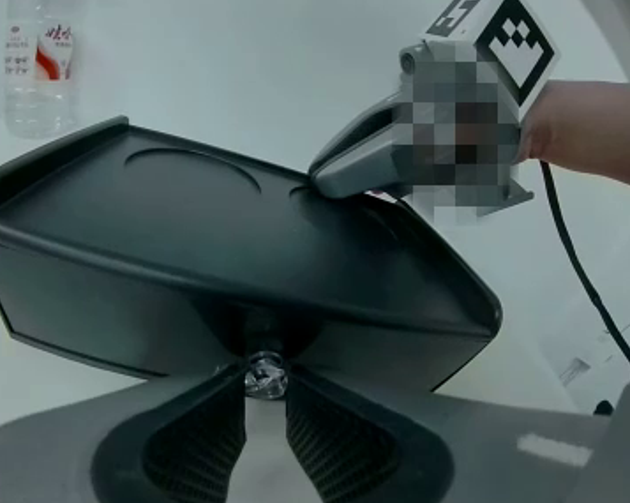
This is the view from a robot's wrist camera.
Question: Am I right that the surface at column 429, row 313 is closer to the camera than the surface at column 302, row 288, or not?
Answer: no

Question: How far away does the surface at column 20, row 292 sit from the point where this was shot, in millimetres?
Answer: 78 mm

Question: Camera-to-small shiny knob near column 265, row 373 range, in millimetres?
Answer: 107 mm

Question: which of the surface at column 45, row 152 and the surface at column 165, row 6 does the camera see from farther away
Answer: the surface at column 165, row 6

Question: What is the distance between the camera and the surface at column 286, row 449, in millimetres?
Answer: 118 mm

Question: For this image, determine the depth of the surface at column 302, row 382. Answer in millimetres.
Answer: 101 mm

Question: Measure how far the surface at column 20, row 292 and the small shiny knob near column 265, row 373 are from each other. Answer in millimetres.
Answer: 123 mm

